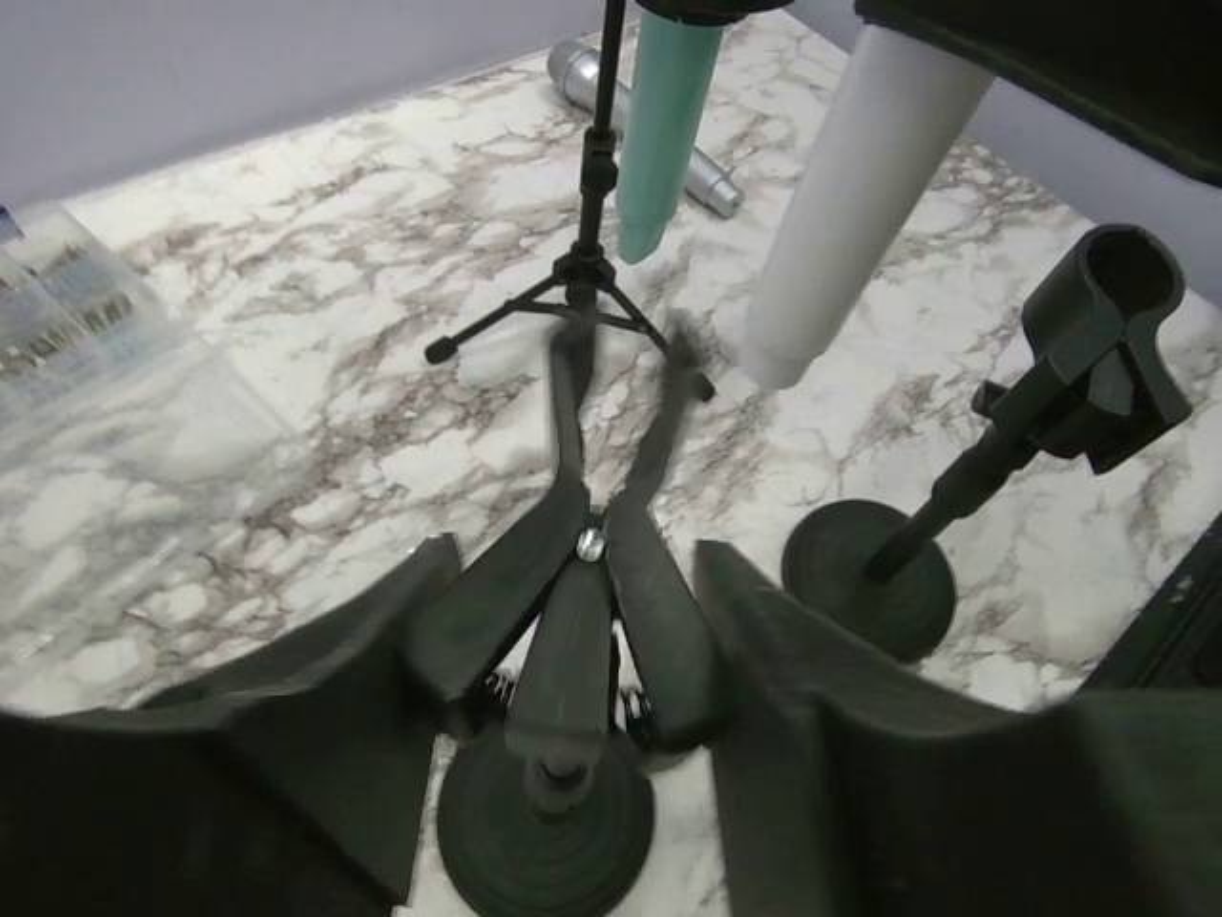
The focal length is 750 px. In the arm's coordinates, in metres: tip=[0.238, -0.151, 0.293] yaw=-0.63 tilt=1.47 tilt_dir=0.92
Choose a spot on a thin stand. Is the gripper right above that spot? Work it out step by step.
Thin stand: pixel (1096, 396)
Spot straight below the gripper: (584, 561)
Offset right in the picture ~ 0.186 m
Offset up in the picture ~ 0.101 m
Picture right, in the arm's axes = (cos(yaw), sin(yaw)) = (cos(-0.63), sin(-0.63)) = (0.808, -0.589)
Picture up, in the arm's axes = (-sin(yaw), cos(yaw)) = (0.589, 0.808)
Move = offset right * picture right + offset up * picture up = 0.186 * (0.808, -0.589) + 0.101 * (0.589, 0.808) = (0.210, -0.028) m
Target = tip + move = (0.238, -0.151) + (0.210, -0.028) = (0.448, -0.179) m
Length of the move = sqrt(0.210**2 + (-0.028)**2) = 0.212 m
Lined up (within 0.02 m)? 0.212 >= 0.02, so no
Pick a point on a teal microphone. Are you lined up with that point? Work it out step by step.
Teal microphone: pixel (676, 56)
Spot straight below the gripper: (584, 561)
Offset right in the picture ~ 0.033 m
Offset up in the picture ~ 0.230 m
Picture right, in the arm's axes = (cos(yaw), sin(yaw)) = (cos(-0.63), sin(-0.63)) = (0.808, -0.589)
Picture up, in the arm's axes = (-sin(yaw), cos(yaw)) = (0.589, 0.808)
Move = offset right * picture right + offset up * picture up = 0.033 * (0.808, -0.589) + 0.230 * (0.589, 0.808) = (0.162, 0.166) m
Target = tip + move = (0.238, -0.151) + (0.162, 0.166) = (0.400, 0.015) m
Length of the move = sqrt(0.162**2 + 0.166**2) = 0.232 m
Lined up (within 0.02 m)? 0.232 >= 0.02, so no
